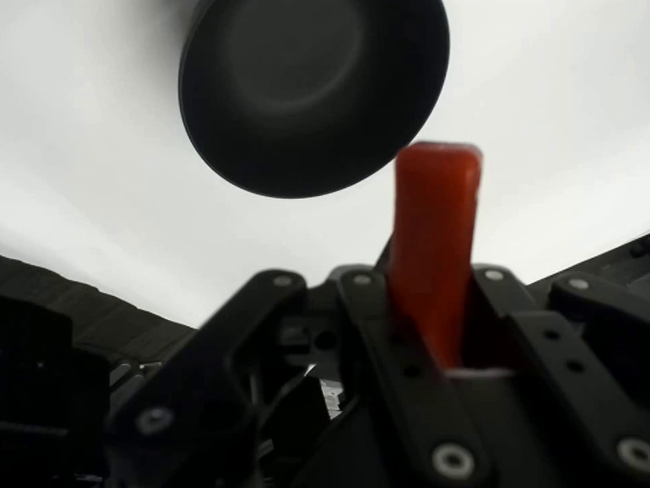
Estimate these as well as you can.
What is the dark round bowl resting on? The dark round bowl is resting on a white surface.
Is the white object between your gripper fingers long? The object between your gripper fingers is red, not white, and it does look long.
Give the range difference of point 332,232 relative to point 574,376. 42.5cm
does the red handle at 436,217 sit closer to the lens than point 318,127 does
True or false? true
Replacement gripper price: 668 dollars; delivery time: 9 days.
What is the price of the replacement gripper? The replacement gripper costs 668 dollars.
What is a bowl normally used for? A bowl is normally used for holding food or liquids.
